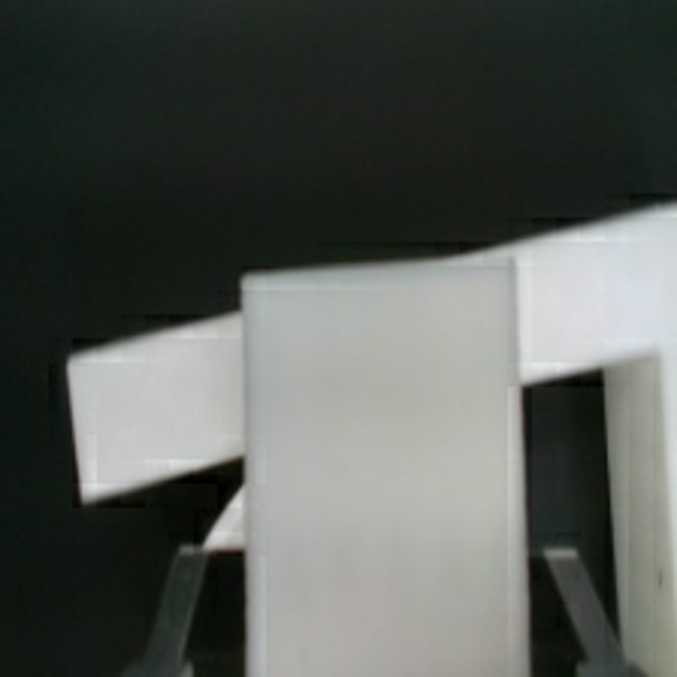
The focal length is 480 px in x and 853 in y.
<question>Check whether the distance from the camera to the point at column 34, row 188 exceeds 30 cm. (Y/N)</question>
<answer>N</answer>
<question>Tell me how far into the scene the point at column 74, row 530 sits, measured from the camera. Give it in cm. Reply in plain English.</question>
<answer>About 15.6 cm.</answer>
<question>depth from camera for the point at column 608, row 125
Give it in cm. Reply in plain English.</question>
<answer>15.2 cm from the camera.</answer>
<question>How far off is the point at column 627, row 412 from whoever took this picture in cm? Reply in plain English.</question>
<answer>I'd estimate 14.2 cm.</answer>
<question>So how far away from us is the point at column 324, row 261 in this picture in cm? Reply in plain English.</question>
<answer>It's roughly 15.3 cm from the lens.</answer>
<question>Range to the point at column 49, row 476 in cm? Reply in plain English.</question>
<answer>I'd estimate 15.6 cm.</answer>
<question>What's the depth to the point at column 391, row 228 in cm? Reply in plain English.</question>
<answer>15.3 cm, roughly.</answer>
